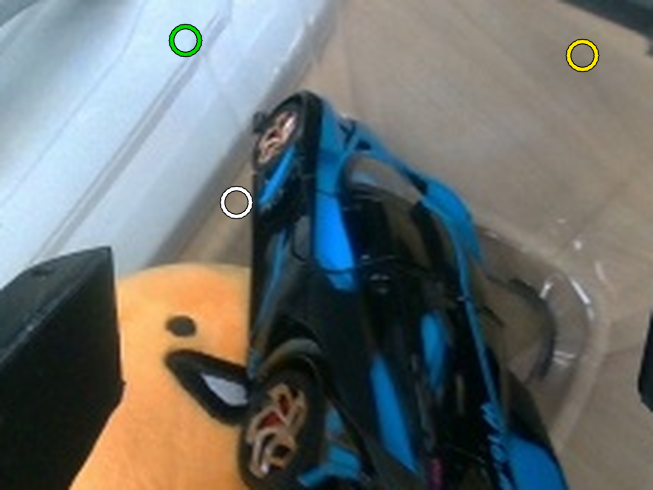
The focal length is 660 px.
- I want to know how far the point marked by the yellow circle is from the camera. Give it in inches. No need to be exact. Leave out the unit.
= 9
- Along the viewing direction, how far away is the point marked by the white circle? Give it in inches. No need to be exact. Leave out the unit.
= 9
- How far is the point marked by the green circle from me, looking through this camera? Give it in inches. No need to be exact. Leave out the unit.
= 10
